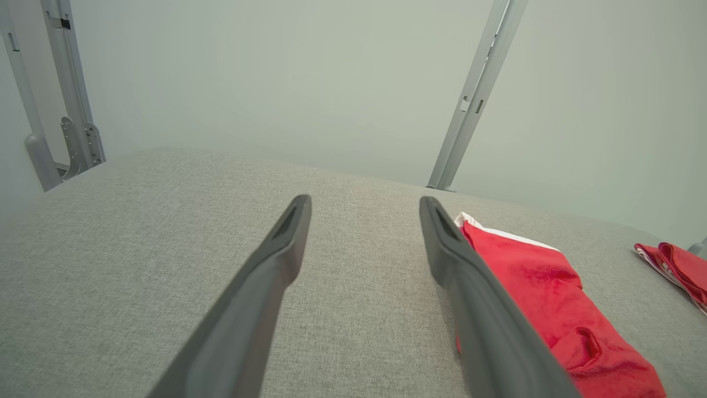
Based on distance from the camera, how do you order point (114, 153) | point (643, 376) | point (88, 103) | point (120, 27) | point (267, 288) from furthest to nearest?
point (114, 153) → point (88, 103) → point (120, 27) → point (643, 376) → point (267, 288)

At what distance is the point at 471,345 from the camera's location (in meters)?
0.062

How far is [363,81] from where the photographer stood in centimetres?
66.6

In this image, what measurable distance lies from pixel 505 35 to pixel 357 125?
408mm

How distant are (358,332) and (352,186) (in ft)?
0.797

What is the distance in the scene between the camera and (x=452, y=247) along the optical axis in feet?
0.257

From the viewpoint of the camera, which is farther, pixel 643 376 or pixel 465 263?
pixel 643 376

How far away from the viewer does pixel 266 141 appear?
29.31 inches

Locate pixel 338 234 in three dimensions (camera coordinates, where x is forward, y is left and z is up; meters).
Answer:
(0.307, 0.016, -0.050)

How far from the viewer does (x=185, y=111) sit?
705 millimetres

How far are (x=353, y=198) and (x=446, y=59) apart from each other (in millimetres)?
469

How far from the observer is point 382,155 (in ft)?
2.496

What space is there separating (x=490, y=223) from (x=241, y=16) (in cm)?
67.0

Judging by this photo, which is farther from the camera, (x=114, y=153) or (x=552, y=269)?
(x=114, y=153)

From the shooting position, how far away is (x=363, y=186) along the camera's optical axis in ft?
1.423

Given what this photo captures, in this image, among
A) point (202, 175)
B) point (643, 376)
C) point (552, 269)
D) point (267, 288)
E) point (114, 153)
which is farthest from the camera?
point (114, 153)

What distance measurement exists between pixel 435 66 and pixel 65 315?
73.4 cm

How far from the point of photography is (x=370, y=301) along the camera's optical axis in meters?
0.239

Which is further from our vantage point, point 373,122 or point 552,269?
point 373,122

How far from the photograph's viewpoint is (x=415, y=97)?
68.4 cm

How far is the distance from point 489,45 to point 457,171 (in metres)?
0.331

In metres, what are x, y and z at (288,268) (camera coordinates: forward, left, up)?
(0.080, 0.019, -0.023)

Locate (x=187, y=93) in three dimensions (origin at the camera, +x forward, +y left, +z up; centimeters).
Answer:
(68.1, 42.7, 25.0)
